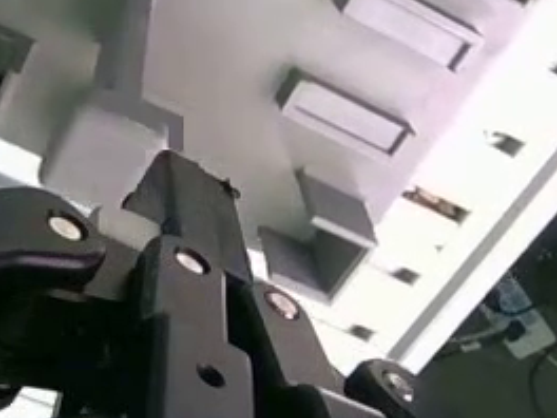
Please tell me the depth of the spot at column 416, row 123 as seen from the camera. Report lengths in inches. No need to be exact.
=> roughly 15 inches
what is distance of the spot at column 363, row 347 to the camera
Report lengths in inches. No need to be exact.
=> roughly 18 inches
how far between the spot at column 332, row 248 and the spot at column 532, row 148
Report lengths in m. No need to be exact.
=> roughly 0.10 metres
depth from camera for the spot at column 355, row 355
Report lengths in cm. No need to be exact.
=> roughly 45 centimetres
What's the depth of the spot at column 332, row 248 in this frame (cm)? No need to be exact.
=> roughly 39 centimetres
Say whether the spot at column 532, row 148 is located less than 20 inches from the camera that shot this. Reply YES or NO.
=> YES
